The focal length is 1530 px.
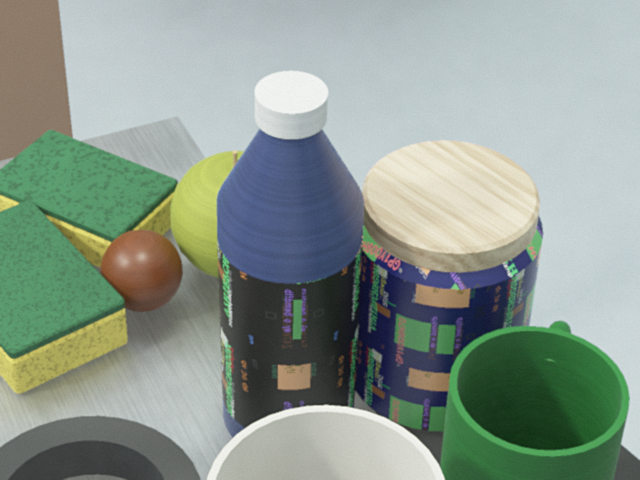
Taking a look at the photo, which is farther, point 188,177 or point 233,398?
point 188,177

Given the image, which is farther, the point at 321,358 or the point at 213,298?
the point at 213,298

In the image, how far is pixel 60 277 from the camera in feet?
2.56

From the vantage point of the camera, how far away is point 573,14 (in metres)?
2.48

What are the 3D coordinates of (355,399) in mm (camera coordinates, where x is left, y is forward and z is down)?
(-18, 762, 79)

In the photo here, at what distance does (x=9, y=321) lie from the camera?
755 mm

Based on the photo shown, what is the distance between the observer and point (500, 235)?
0.68 meters

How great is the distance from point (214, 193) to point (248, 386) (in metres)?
0.12

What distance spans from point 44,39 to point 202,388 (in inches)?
17.96

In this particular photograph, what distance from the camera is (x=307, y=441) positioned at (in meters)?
0.61

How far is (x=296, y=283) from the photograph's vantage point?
2.154 feet

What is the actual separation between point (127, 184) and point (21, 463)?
199 millimetres

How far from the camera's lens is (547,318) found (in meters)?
1.94

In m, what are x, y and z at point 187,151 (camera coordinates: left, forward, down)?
(0.079, 0.913, -0.053)

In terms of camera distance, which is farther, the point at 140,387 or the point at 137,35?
the point at 137,35

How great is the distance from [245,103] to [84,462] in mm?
1590

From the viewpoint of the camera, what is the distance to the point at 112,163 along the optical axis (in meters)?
0.85

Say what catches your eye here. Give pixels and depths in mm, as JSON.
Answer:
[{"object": "mug", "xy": [534, 408], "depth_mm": 686}]
